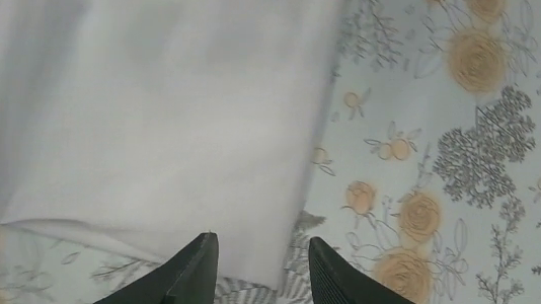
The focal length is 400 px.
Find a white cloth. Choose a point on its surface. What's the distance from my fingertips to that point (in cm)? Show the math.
Where the fingertips would meet: at (259, 244), depth ≈ 14.9 cm
White cloth: at (146, 121), depth ≈ 21.5 cm
Ahead = object depth - fingertip depth = 21.5 - 14.9 = 6.6 cm
Right of the fingertips ≈ -6.2 cm
Down from the fingertips ≈ -5.9 cm
Distance = √(ahead² + right² + down²) = √(6.6² + (-6.2)² + (-5.9)²) = 10.8 cm
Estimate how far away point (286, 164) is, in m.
0.227
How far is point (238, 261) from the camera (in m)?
0.222
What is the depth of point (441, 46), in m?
0.245
